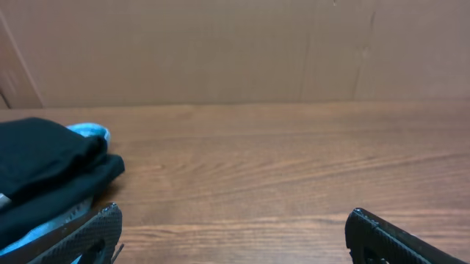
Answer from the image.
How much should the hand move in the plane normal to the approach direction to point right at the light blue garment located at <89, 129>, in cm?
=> Shift 23.4 cm left and 9.0 cm down.
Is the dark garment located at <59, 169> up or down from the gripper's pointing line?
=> Go down.
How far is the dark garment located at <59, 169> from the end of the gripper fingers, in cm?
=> I estimate 24.4 cm.
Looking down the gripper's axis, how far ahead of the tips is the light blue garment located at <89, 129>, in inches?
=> 10.7 in.
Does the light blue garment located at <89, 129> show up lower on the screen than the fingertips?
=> No.
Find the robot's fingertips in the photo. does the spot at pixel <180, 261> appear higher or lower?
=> The spot at pixel <180, 261> is lower in the photo.
